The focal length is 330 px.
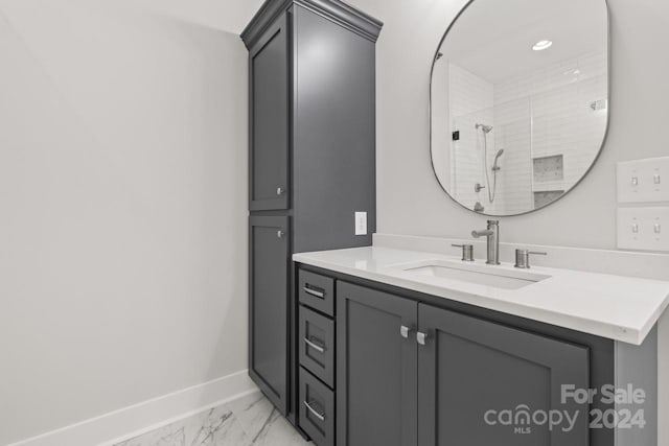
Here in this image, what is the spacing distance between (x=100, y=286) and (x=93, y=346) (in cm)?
27

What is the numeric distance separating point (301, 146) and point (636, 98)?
1198 millimetres

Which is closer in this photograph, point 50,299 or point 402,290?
point 402,290

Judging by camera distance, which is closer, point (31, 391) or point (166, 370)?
point (31, 391)

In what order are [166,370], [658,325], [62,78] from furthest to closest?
[166,370] > [62,78] > [658,325]

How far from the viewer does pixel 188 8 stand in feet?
5.79

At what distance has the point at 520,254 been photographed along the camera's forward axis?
1187mm

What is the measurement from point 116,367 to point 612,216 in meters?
2.11

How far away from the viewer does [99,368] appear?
1.55 meters

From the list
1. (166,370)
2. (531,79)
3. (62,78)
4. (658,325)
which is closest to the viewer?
(658,325)

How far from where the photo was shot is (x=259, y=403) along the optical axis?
1852 mm

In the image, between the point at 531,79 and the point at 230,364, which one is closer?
the point at 531,79

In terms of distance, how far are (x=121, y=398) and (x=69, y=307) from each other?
506 millimetres

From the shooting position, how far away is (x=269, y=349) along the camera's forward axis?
1707 mm

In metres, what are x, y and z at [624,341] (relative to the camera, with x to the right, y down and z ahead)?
(0.50, 0.20, 0.57)

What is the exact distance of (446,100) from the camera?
5.05ft

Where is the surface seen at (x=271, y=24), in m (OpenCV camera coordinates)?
(-0.32, -1.01, 1.68)

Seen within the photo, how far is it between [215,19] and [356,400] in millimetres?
2033

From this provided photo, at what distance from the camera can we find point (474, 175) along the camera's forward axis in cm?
142

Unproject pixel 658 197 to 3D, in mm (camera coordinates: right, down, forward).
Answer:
(921, -71, 945)

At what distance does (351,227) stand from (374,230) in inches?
7.3

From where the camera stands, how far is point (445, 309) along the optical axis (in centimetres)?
87

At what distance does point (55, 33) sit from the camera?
144 cm
